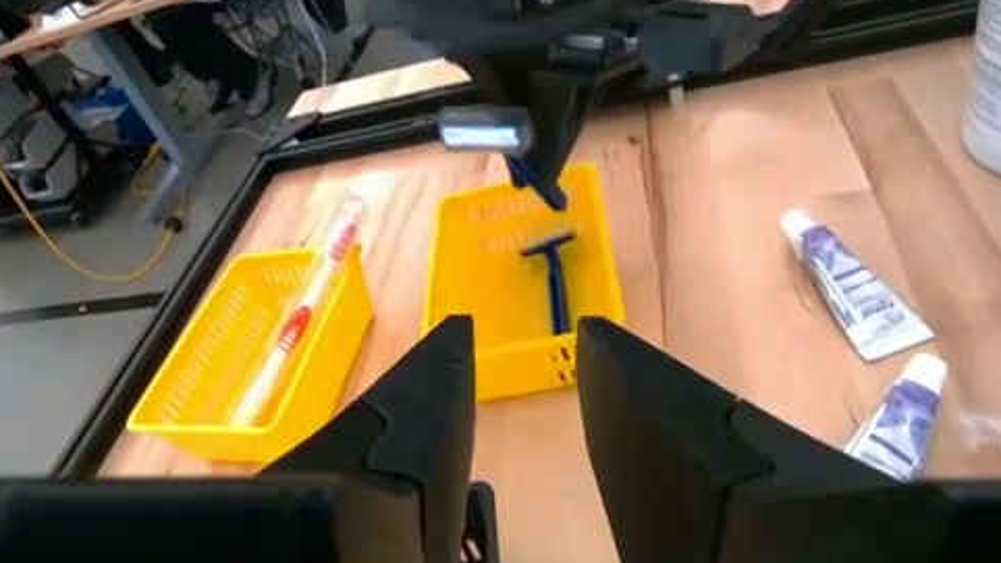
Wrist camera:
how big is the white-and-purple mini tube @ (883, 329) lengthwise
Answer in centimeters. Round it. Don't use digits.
Nine centimetres
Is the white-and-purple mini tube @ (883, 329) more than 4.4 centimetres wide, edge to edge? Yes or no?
No
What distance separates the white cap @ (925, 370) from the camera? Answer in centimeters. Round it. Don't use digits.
Thirty-one centimetres
